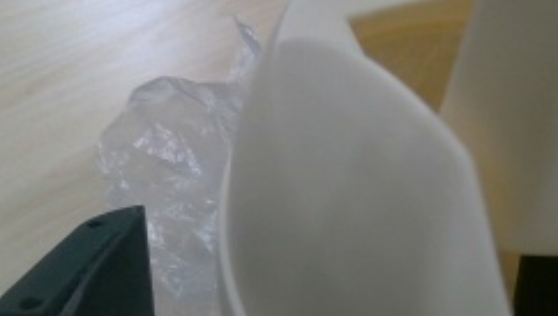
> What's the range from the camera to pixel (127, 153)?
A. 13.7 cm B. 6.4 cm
A.
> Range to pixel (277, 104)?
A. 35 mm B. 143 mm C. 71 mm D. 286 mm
C.
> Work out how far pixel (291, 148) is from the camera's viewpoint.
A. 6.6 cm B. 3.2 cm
A.
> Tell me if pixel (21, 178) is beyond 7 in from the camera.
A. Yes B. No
A.
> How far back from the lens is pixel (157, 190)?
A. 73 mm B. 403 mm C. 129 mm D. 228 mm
C.
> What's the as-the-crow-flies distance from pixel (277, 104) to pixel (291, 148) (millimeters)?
8 mm
